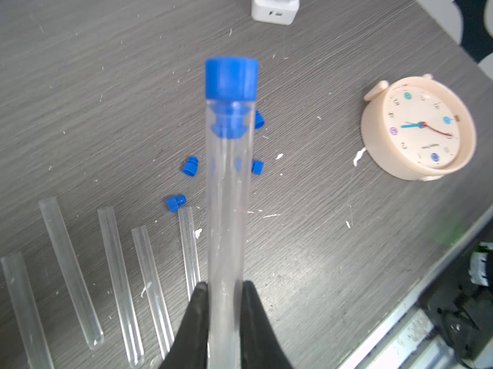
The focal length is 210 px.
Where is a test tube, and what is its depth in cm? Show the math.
Location: (50, 206)
Edge pixels: (46, 199), (98, 347)
Apparent size = sqrt((98 - 46)**2 + (347 - 199)**2) = 157 px
Real size ~ 15.5 cm
Distance from the camera = focal length * real size / apparent size = 210 * 15.5 / 157 = 20.7 cm
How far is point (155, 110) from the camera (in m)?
0.27
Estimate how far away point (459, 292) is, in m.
0.24
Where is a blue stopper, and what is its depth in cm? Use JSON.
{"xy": [191, 165], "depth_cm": 24.8}
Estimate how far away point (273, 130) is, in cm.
27.7
